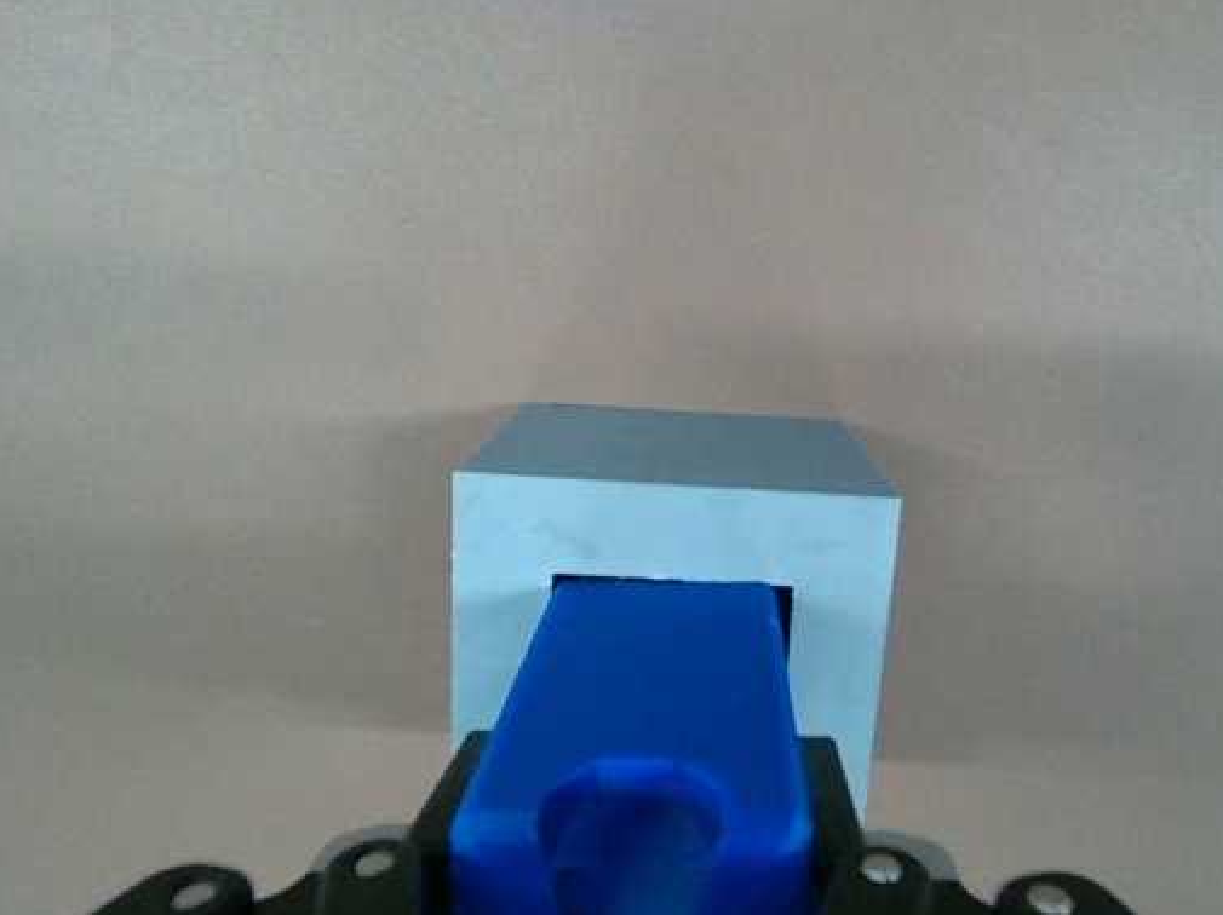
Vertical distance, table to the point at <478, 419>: 0.0 cm
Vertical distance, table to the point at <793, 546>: 7.9 cm
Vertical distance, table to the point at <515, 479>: 8.0 cm
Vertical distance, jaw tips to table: 11.9 cm
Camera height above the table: 25.9 cm
